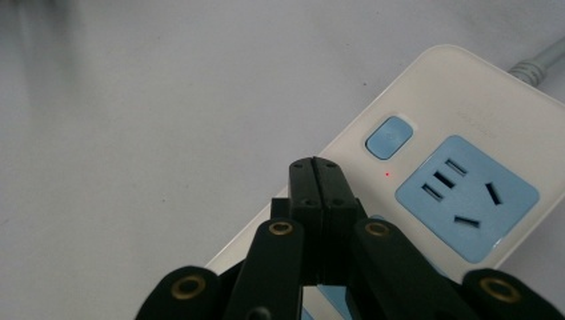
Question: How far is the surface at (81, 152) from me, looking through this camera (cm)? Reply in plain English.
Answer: The distance between the lens and the surface at (81, 152) is 18.3 centimetres.

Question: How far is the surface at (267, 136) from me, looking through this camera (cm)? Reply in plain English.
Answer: The distance between the lens and the surface at (267, 136) is 15.6 centimetres.

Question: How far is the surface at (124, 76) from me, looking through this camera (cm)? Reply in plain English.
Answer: The distance between the lens and the surface at (124, 76) is 19.6 centimetres.

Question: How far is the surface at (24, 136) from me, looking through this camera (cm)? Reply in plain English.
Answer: The distance between the lens and the surface at (24, 136) is 19.9 centimetres.

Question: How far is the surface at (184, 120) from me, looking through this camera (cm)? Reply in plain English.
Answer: The distance between the lens and the surface at (184, 120) is 17.3 centimetres.

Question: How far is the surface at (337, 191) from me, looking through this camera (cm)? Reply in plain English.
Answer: The distance between the lens and the surface at (337, 191) is 7.9 centimetres.

